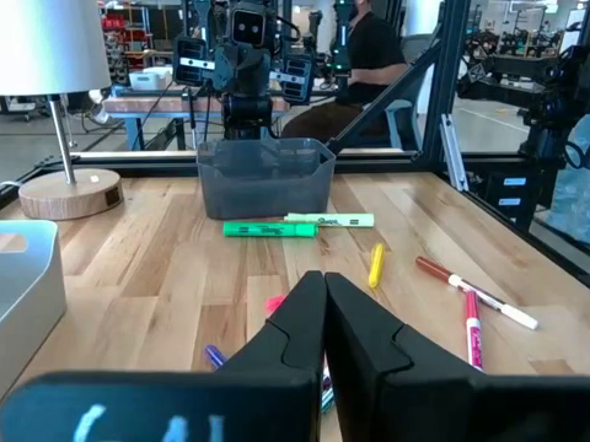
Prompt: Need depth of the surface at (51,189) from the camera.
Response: Its depth is about 22.3 in.

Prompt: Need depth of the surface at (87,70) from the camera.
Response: Its depth is about 20.0 in.

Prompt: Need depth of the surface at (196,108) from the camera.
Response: Its depth is about 65.5 in.

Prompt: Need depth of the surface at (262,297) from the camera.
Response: Its depth is about 15.6 in.

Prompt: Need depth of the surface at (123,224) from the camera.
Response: Its depth is about 21.5 in.

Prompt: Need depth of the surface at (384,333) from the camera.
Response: Its depth is about 2.8 in.

